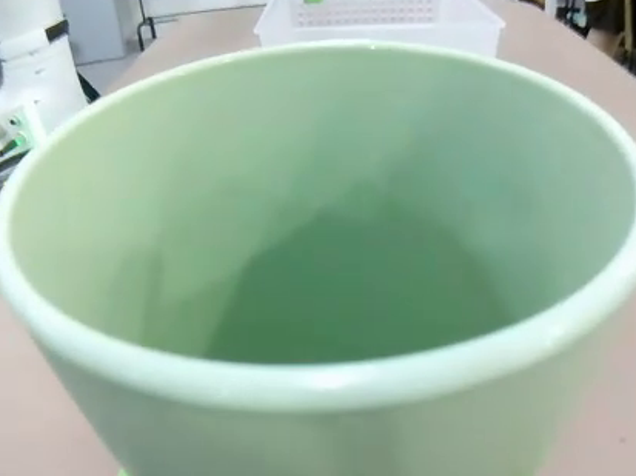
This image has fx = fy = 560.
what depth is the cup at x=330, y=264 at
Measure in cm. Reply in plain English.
Seen from the camera, the cup at x=330, y=264 lies at a depth of 13.5cm.

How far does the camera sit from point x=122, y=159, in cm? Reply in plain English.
The camera depth at point x=122, y=159 is 10.0cm.

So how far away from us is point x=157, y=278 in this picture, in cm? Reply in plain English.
In camera coordinates, point x=157, y=278 has a depth of 11.5cm.

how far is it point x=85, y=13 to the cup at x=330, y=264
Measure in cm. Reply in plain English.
Point x=85, y=13 and the cup at x=330, y=264 are 391.3cm apart.

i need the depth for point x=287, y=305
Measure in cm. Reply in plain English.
From where the picture was taken, point x=287, y=305 is about 14.0cm away.

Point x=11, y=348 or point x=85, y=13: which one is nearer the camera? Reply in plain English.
The nearer to the camera, of point x=11, y=348 and point x=85, y=13, is point x=11, y=348.

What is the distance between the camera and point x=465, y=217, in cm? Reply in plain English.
From the lens, point x=465, y=217 is about 11.5cm away.

